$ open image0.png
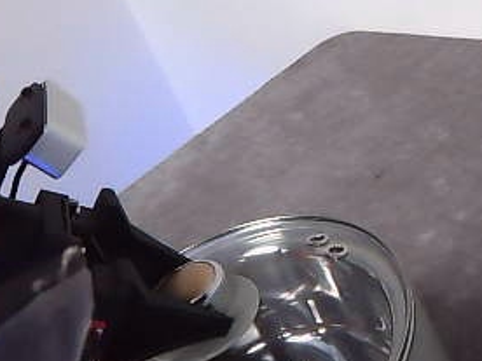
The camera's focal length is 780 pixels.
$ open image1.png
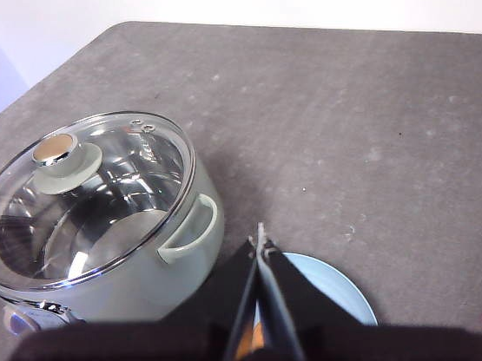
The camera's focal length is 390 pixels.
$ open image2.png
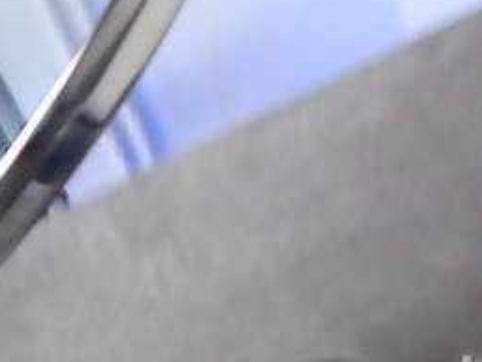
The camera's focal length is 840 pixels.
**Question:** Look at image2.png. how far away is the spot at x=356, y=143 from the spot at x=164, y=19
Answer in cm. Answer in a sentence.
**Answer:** The straight-line distance between the spot at x=164, y=19 and the spot at x=356, y=143 is 55.0 cm.

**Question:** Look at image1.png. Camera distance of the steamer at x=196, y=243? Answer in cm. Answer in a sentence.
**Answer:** The steamer at x=196, y=243 appears at a camera distance of 36.8 cm.

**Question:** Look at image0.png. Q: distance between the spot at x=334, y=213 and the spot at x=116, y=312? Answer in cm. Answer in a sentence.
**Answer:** A string stretched from the spot at x=334, y=213 to the spot at x=116, y=312 would measure 40.0 cm.

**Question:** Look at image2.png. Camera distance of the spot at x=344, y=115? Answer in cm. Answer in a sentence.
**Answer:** The depth of the spot at x=344, y=115 is 77.0 cm.

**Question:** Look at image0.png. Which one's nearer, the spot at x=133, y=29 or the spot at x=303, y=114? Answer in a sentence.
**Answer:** Out of the spot at x=133, y=29 and the spot at x=303, y=114, closest to the camera is the spot at x=303, y=114.

